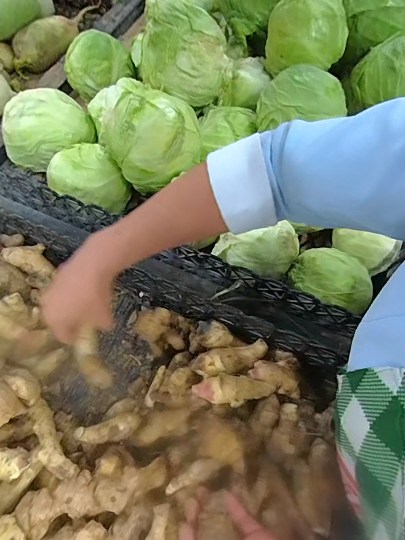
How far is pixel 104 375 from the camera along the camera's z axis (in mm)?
363

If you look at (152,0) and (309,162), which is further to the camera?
(152,0)

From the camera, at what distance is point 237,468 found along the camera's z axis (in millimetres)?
374

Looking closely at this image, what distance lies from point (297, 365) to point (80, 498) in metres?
0.303

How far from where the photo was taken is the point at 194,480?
1.198ft

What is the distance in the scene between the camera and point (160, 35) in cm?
56.1

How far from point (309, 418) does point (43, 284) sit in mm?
449

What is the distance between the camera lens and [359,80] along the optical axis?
23.45 inches

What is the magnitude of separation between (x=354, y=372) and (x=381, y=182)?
0.481ft

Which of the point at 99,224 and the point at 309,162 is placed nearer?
the point at 309,162

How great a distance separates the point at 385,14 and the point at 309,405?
2.200 feet

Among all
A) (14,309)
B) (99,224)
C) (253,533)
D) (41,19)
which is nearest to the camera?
(253,533)

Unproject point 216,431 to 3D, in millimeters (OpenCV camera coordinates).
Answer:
(16, 184, 379)

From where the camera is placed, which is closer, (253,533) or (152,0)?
(253,533)

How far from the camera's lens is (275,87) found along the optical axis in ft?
1.664

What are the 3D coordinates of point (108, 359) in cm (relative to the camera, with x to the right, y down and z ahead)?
(-14.3, 13.7, 50.8)

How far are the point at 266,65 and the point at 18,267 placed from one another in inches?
22.59

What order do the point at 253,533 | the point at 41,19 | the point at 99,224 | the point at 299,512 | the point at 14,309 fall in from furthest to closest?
the point at 41,19 → the point at 99,224 → the point at 14,309 → the point at 299,512 → the point at 253,533

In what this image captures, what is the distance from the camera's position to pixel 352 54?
0.634m

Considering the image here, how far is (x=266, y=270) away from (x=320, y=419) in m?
0.219

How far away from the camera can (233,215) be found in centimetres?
32.0

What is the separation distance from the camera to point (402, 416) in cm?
21.4

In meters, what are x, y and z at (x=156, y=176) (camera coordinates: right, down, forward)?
(-0.071, -0.143, 0.510)
